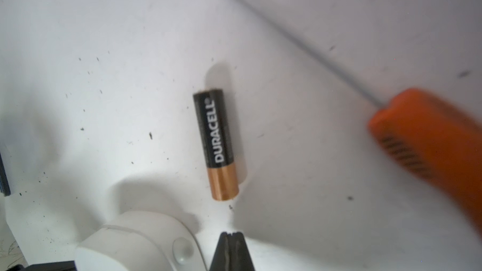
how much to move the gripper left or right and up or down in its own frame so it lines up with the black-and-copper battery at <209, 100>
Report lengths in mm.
You'd move 9 mm left and 68 mm up.
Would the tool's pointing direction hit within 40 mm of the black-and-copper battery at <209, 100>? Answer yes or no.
No
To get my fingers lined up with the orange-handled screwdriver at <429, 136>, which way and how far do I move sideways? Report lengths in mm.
About 55 mm right, I think.
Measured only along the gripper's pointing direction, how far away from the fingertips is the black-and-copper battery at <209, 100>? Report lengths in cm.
Roughly 1.3 cm ahead of the tips.
